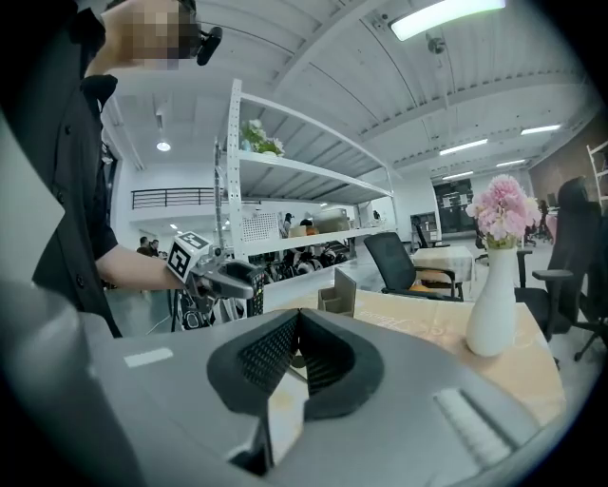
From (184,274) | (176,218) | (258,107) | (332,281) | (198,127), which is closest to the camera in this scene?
(184,274)

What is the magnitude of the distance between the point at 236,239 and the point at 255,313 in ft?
1.175

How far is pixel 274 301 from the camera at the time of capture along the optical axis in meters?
0.883

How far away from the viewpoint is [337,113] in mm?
1844

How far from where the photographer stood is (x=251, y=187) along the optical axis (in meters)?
1.013

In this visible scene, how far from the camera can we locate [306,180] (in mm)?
1026

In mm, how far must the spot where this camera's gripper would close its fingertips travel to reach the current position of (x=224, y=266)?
231

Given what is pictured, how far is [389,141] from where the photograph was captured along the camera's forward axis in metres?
2.561

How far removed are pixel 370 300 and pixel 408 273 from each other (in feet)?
2.365

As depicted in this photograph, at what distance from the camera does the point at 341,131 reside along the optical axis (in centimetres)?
220.2

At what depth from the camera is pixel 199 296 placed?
0.756ft

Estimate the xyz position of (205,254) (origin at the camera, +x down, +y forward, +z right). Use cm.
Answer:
(3.4, 26.2, -19.5)

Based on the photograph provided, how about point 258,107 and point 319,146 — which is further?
point 319,146

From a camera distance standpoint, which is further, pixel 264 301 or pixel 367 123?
pixel 367 123

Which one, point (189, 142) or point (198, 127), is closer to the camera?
point (198, 127)

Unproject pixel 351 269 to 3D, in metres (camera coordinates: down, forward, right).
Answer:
(0.330, 1.432, 0.521)

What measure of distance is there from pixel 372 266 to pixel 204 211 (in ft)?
22.257

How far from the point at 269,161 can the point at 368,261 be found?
1.423 metres

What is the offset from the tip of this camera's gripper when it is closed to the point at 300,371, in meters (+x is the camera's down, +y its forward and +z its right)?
(0.238, 0.140, 0.006)

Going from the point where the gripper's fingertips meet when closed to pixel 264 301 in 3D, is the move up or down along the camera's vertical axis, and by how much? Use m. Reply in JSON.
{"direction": "down", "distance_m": 0.365}

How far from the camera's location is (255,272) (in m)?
0.266

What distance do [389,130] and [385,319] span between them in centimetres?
302.1

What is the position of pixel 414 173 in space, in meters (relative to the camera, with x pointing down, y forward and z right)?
(-2.207, 3.932, 3.900)

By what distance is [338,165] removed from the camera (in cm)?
165.4

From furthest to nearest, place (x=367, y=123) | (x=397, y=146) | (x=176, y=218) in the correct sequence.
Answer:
1. (x=176, y=218)
2. (x=397, y=146)
3. (x=367, y=123)

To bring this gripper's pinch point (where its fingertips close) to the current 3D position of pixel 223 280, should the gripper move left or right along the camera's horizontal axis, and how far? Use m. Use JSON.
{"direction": "left", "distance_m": 0.129}

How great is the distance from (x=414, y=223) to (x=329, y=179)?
79.19 inches
